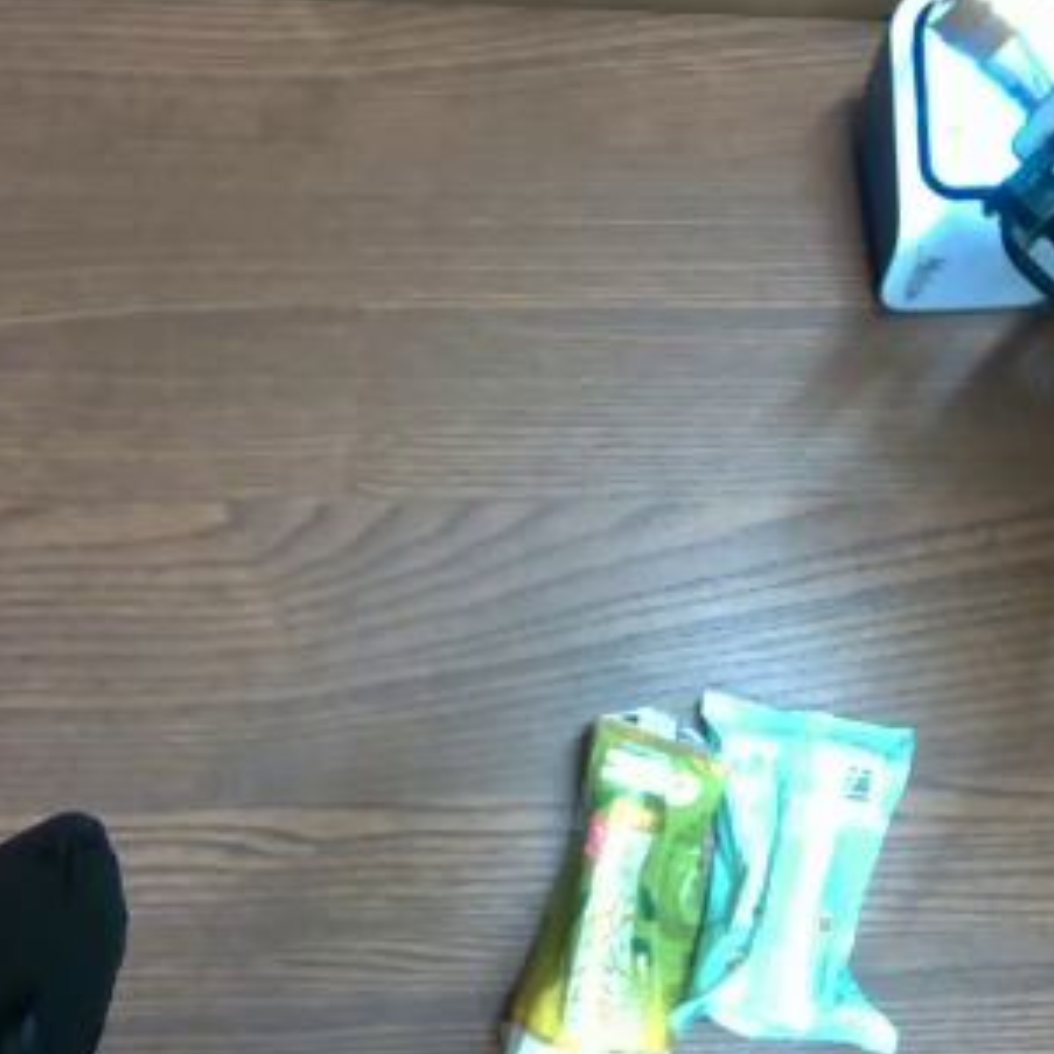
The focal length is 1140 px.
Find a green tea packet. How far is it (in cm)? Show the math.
Position in the image: (611, 964)
Edges: (554, 897), (697, 933)
Span in the image = sqrt((697 - 554)^2 + (933 - 897)^2) = 147 px
True span ≈ 5.4 cm
Depth = focal length * true span / span in the image = 1140 * 5.4 / 147 = 41.9 cm
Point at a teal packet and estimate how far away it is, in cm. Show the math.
Position in the image: (814, 768)
Edges: (783, 1039), (813, 711)
Span in the image = sqrt((813 - 783)^2 + (1039 - 711)^2) = 329 px
True span ≈ 12.2 cm
Depth = focal length * true span / span in the image = 1140 * 12.2 / 329 = 42.3 cm
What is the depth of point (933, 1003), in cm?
44.3
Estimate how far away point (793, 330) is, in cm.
52.3
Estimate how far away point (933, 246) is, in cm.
48.4
